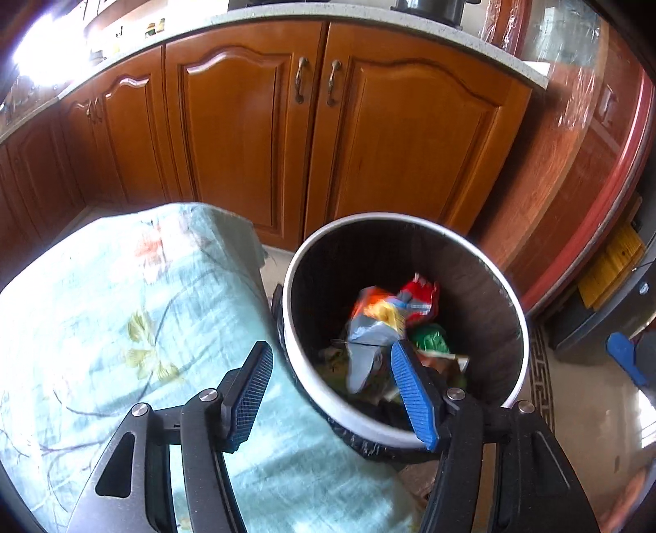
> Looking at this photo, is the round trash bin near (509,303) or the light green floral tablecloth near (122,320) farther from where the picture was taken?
The round trash bin
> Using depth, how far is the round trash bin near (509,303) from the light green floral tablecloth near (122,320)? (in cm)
32.6 centimeters
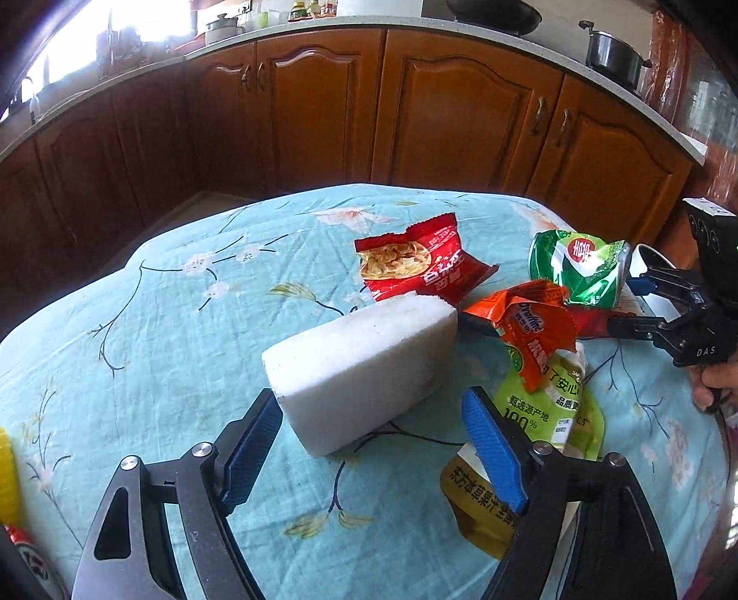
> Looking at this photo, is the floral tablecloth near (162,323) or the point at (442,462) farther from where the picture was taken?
The floral tablecloth near (162,323)
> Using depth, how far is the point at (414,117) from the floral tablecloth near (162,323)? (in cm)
73.4 centimeters
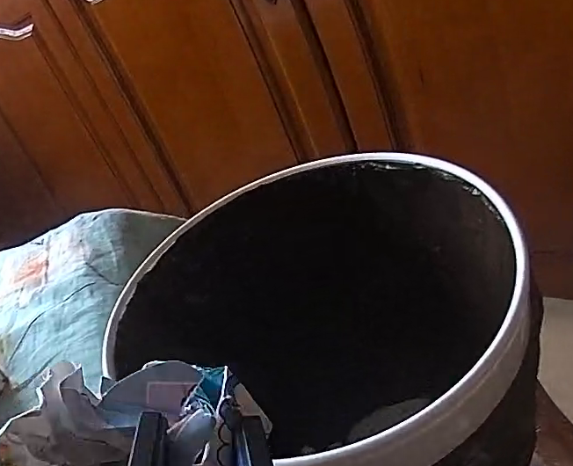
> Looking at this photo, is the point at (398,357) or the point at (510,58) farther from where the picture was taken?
The point at (510,58)
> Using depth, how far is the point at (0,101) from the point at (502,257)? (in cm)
112.3 centimeters
